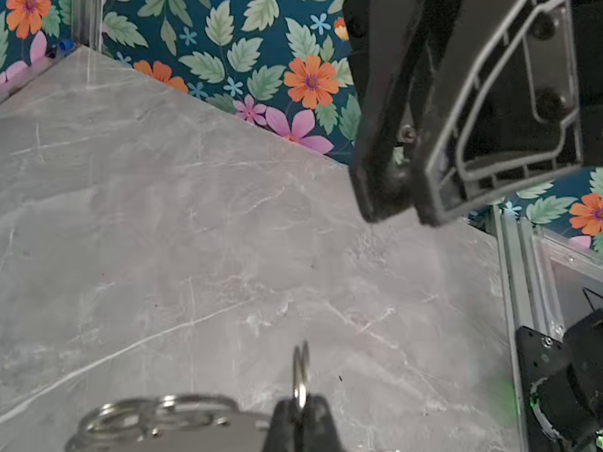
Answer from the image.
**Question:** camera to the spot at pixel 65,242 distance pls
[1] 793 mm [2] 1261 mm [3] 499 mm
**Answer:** [3] 499 mm

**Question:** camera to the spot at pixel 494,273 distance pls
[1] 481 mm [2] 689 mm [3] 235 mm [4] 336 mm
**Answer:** [2] 689 mm

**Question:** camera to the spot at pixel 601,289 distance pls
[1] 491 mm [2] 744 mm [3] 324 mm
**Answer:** [2] 744 mm

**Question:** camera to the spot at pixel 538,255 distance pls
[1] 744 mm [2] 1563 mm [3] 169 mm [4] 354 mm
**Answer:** [1] 744 mm

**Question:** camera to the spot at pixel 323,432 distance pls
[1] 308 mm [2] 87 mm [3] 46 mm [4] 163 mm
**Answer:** [2] 87 mm

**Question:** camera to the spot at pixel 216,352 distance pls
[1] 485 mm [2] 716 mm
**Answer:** [1] 485 mm

